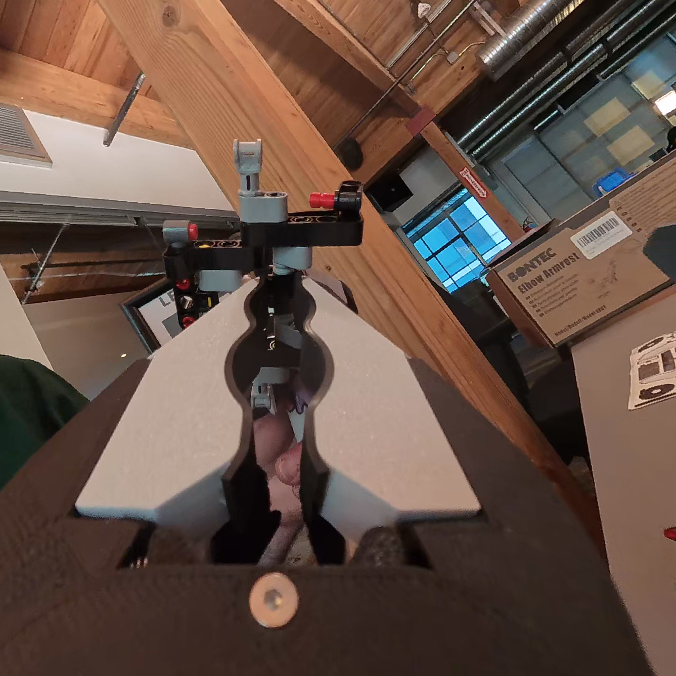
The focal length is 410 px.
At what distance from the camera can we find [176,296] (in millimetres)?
133

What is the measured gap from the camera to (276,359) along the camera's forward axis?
152mm

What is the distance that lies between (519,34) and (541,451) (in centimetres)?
473.1

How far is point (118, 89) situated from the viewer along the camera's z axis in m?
2.615

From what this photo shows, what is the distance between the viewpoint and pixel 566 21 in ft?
16.823

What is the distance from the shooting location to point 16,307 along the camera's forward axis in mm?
1425

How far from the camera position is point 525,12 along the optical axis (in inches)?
157.11

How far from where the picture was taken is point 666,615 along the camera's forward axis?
0.187m

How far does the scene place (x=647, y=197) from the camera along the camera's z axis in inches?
24.06

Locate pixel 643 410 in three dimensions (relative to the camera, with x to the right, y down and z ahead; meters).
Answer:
(0.222, 0.054, 0.352)

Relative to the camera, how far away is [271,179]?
70.3 centimetres

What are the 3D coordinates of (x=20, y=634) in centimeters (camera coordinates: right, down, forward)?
(-3.7, 3.4, 4.3)

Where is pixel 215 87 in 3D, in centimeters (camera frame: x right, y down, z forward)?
(-23.9, -46.7, 70.9)

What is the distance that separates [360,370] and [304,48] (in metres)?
4.244

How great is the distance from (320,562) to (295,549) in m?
0.035
